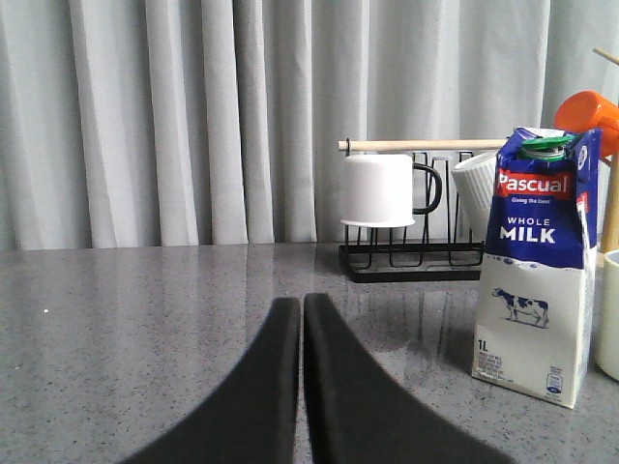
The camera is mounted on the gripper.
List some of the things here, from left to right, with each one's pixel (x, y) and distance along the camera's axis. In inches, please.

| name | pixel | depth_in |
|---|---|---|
| gray curtain | [124, 123] | 29.0 |
| white mug | [377, 190] | 22.4 |
| black wire rack | [435, 248] | 28.8 |
| white mug | [473, 178] | 23.2 |
| milk carton | [534, 313] | 13.7 |
| orange cup | [584, 110] | 25.3 |

